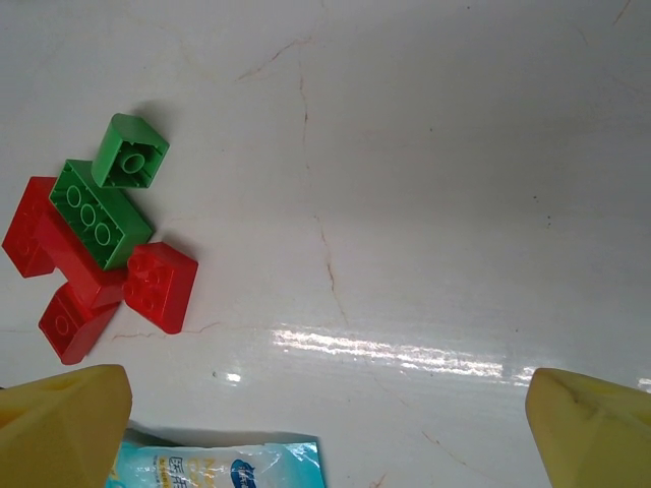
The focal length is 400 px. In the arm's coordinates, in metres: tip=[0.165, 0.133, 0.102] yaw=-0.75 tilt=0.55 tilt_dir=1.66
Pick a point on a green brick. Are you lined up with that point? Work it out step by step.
Green brick: at (103, 218)
Spot straight below the gripper: (415, 300)
Offset right in the picture ≈ -0.176 m
Offset up in the picture ≈ 0.032 m
Picture right, in the arm's axes = (cos(yaw), sin(yaw)) = (cos(-0.75), sin(-0.75)) = (0.732, -0.682)
Picture up, in the arm's axes = (-sin(yaw), cos(yaw)) = (0.682, 0.732)
Move = offset right × picture right + offset up × picture up = -0.176 × (0.732, -0.682) + 0.032 × (0.682, 0.732) = (-0.107, 0.143) m
Target = tip + move = (0.165, 0.133) + (-0.107, 0.143) = (0.058, 0.276) m
Length of the move = √((-0.107)² + 0.143²) = 0.179 m
Lined up (within 0.02 m)? 0.179 ≥ 0.02, so no
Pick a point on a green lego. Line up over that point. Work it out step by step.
Green lego: at (132, 151)
Spot straight below the gripper: (415, 300)
Offset right in the picture ≈ -0.151 m
Offset up in the picture ≈ 0.070 m
Picture right, in the arm's axes = (cos(yaw), sin(yaw)) = (cos(-0.75), sin(-0.75)) = (0.732, -0.682)
Picture up, in the arm's axes = (-sin(yaw), cos(yaw)) = (0.682, 0.732)
Move = offset right × picture right + offset up × picture up = -0.151 × (0.732, -0.682) + 0.070 × (0.682, 0.732) = (-0.063, 0.154) m
Target = tip + move = (0.165, 0.133) + (-0.063, 0.154) = (0.102, 0.287) m
Length of the move = √((-0.063)² + 0.154²) = 0.166 m
Already lined up (within 0.02 m)? 0.166 ≥ 0.02, so no
